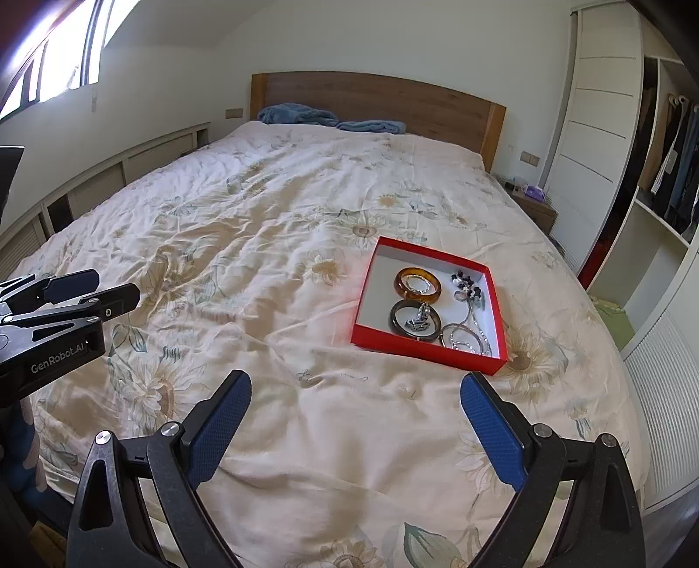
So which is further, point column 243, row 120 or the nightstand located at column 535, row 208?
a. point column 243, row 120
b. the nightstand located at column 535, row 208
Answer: a
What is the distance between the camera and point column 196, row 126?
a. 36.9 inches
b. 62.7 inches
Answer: b
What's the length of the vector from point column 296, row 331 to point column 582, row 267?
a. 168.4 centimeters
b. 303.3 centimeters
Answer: a
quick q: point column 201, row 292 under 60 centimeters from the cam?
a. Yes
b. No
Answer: a
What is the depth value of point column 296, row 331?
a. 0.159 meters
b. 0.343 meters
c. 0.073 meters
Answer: b
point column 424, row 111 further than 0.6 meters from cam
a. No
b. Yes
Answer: b
